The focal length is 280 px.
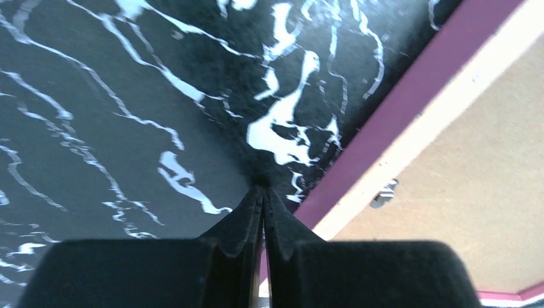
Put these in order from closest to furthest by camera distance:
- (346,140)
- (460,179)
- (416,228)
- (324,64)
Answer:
(324,64) → (346,140) → (460,179) → (416,228)

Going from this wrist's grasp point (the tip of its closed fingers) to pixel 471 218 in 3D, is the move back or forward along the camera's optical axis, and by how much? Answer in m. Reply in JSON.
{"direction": "forward", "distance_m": 0.034}

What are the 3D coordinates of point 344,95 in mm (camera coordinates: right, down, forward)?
(32, -25, 114)

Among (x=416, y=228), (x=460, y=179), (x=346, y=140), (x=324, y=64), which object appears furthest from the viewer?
(x=416, y=228)

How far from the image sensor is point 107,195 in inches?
5.39

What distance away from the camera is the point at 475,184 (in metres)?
0.16

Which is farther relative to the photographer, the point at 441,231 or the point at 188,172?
the point at 441,231

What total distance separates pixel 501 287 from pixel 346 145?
0.30 m

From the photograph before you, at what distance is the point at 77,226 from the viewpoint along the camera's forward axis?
151mm

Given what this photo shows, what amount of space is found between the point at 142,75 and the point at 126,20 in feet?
0.06

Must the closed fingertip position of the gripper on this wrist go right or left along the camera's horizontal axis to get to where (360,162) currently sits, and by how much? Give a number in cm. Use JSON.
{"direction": "right", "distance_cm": 4.4}

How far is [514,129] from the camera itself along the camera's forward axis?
0.13m

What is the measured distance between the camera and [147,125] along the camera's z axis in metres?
0.11

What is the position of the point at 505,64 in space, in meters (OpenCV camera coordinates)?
(0.078, -0.030, 0.090)

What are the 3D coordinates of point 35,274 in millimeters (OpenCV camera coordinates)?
(-26, 13, 31)

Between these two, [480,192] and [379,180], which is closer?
[379,180]

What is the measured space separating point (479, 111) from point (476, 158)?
3.4cm

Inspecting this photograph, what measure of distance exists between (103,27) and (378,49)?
9.4cm

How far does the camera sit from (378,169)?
0.12 meters

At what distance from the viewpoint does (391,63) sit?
10.7 centimetres

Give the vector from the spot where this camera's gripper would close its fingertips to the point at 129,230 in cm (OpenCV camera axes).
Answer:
(-7.7, 2.5, 1.0)

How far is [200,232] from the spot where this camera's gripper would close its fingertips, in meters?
0.05

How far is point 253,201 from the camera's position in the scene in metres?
0.12

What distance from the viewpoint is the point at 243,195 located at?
15.0 centimetres

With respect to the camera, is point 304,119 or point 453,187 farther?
point 453,187

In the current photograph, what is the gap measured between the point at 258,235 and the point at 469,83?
0.09 metres
